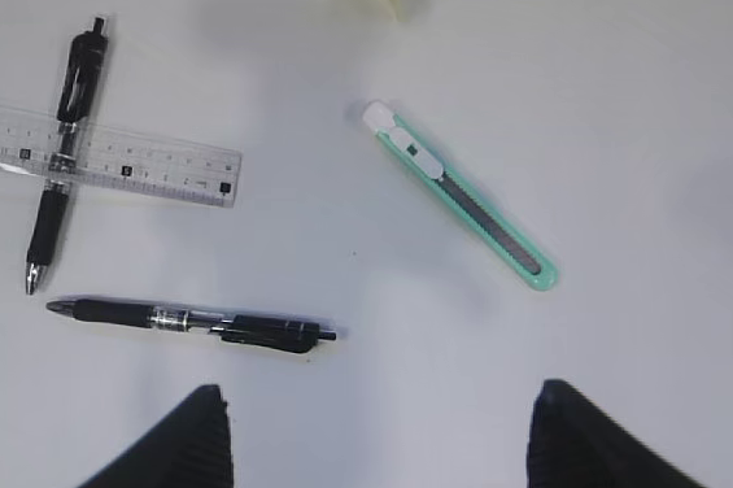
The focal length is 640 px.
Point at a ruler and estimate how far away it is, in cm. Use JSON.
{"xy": [105, 157], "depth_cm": 33.3}
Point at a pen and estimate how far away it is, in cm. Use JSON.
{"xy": [191, 319], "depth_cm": 32.0}
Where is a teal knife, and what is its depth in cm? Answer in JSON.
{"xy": [462, 195], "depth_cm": 31.8}
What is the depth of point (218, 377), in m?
0.326
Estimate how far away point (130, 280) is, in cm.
33.1
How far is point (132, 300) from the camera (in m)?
0.330
